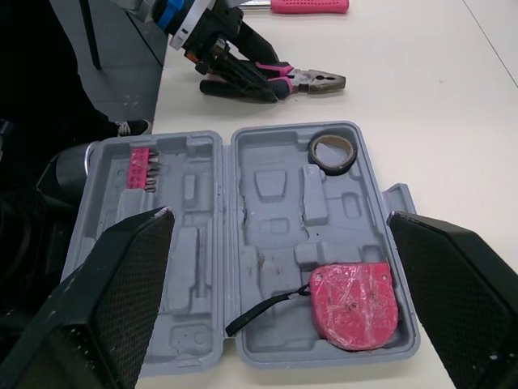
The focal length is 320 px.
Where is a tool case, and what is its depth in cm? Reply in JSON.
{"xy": [248, 242], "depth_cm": 25.5}
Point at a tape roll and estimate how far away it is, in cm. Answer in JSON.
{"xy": [332, 151], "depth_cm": 28.7}
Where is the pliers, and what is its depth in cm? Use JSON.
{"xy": [285, 80], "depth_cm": 32.8}
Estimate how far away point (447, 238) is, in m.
0.072
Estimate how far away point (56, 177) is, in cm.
35.9
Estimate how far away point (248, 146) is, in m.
0.301
